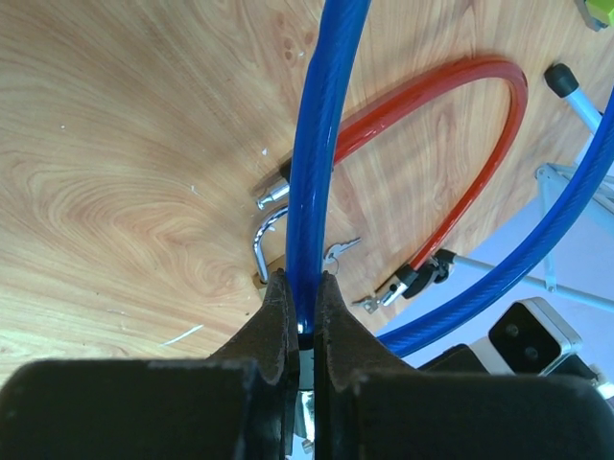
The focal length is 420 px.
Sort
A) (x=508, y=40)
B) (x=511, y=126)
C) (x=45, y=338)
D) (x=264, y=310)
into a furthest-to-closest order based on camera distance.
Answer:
1. (x=511, y=126)
2. (x=508, y=40)
3. (x=45, y=338)
4. (x=264, y=310)

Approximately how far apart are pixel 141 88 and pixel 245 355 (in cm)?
10.8

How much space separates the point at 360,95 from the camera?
0.734ft

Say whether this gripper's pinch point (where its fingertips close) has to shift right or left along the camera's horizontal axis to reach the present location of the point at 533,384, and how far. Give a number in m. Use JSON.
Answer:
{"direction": "right", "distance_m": 0.019}

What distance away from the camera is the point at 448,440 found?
31 millimetres

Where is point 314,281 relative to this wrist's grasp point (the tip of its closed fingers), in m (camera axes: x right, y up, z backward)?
(0.002, 0.003, 0.021)

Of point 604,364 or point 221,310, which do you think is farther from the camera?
point 604,364

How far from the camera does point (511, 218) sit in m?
0.80

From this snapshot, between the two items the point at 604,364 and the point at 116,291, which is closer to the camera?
the point at 116,291

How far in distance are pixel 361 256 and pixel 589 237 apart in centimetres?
63.3

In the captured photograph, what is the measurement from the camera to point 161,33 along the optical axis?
5.28 inches

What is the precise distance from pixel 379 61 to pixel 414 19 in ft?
0.08

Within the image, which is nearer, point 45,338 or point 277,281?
point 277,281

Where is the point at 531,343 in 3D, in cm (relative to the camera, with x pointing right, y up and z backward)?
(14.2, -7.2, -26.0)

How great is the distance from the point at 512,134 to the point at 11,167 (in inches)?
16.03

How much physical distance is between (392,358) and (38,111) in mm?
127

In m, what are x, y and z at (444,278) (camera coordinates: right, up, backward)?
(0.213, -0.075, -0.638)

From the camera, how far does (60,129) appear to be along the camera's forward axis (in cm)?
13.7

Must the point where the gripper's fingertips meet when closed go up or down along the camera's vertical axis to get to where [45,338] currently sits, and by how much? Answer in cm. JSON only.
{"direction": "down", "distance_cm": 3.6}

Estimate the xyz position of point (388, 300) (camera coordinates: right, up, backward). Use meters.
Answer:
(0.108, -0.094, -0.550)

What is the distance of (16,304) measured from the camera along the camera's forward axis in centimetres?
17.9

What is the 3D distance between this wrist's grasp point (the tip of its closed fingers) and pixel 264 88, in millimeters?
86

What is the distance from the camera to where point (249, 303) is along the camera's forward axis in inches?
12.99

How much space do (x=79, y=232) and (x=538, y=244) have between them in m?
0.20

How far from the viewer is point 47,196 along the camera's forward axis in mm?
151

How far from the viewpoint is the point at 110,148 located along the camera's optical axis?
6.03 inches

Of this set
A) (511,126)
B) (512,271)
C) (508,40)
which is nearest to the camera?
(512,271)
